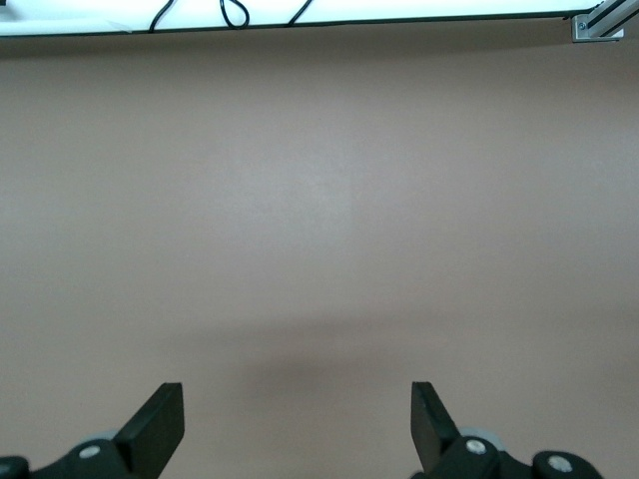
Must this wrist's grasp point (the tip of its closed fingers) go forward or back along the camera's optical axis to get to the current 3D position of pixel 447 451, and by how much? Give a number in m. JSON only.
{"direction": "back", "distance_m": 0.058}

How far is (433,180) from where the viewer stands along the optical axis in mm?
631

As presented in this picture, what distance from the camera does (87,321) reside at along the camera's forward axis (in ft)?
2.031

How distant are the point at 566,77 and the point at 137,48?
704mm

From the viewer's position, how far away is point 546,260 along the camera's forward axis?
63.7 centimetres

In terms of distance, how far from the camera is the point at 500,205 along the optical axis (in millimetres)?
635

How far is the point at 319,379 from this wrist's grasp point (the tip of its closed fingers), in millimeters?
491

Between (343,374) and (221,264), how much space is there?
0.267 metres

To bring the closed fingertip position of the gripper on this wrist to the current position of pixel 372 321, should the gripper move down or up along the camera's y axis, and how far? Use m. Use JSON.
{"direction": "down", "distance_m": 0.065}

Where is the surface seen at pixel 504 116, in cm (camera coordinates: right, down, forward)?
(30.0, -21.0, 63.3)

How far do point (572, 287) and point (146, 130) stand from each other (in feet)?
2.446

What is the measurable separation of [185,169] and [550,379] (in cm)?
69.4

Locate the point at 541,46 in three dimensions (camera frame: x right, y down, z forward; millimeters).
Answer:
(363, -327, 635)

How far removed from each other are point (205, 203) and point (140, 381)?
0.308m

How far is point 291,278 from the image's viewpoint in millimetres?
627

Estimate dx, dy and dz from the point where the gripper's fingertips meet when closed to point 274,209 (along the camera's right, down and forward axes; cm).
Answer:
(-6.8, -11.8, 46.1)

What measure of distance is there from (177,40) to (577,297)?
0.781 meters

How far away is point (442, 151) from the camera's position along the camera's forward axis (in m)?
0.631

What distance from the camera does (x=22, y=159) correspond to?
61.4 cm

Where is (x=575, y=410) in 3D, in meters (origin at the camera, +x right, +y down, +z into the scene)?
(0.422, 0.279, 0.640)

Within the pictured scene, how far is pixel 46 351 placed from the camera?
0.618 metres

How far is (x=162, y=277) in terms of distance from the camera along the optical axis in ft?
2.040
